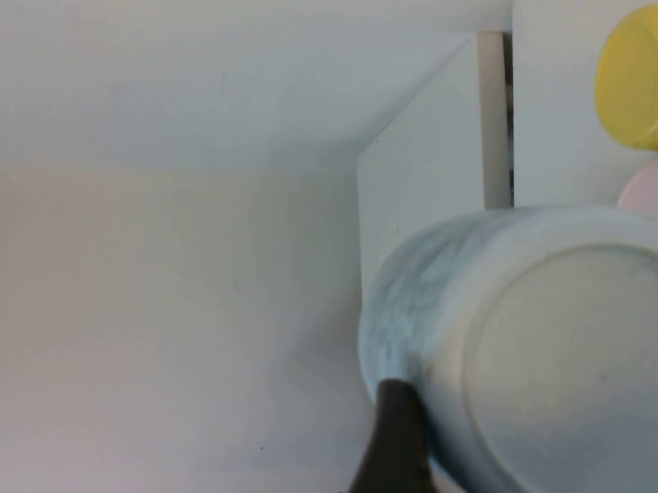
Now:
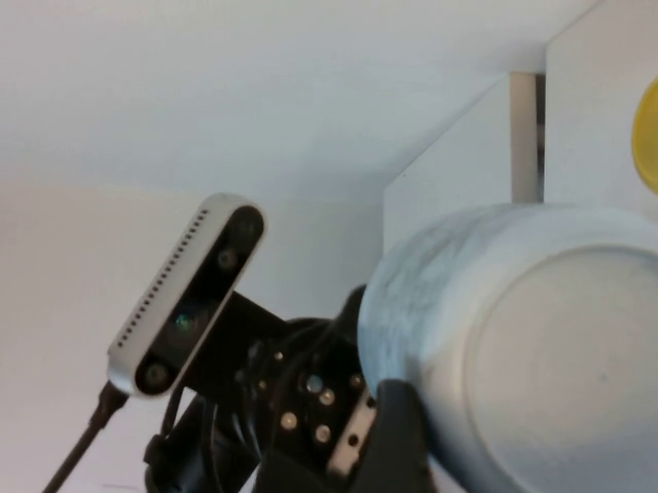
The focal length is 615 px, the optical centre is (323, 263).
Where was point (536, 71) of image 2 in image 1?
[503, 29]
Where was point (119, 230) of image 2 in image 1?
[89, 212]
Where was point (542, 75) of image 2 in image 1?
[509, 33]
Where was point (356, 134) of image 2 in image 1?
[325, 102]
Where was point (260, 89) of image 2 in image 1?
[224, 60]
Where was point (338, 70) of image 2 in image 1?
[303, 36]
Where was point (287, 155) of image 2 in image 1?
[256, 127]
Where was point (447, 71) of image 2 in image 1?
[414, 33]
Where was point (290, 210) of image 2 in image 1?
[263, 183]
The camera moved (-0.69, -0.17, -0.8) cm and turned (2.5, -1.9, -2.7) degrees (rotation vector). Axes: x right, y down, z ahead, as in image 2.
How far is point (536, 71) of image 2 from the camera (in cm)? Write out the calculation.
In image 1: (503, 29)
Lens distortion: small
Corrected for the turn = (503, 29) rotated by (-2.5, 1.9, 2.7) degrees = (533, 66)
Disparity in y = 66 − 71 = -5 px, too small to triangulate
Depth by eye ≈ 76.1 cm
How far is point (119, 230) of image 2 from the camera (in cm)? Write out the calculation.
In image 1: (89, 212)
Lens distortion: small
Corrected for the turn = (89, 212) rotated by (-2.5, 1.9, 2.7) degrees = (115, 229)
Disparity in x = 115 − 119 = -4 px, too small to triangulate
Depth by eye ≈ 148.6 cm
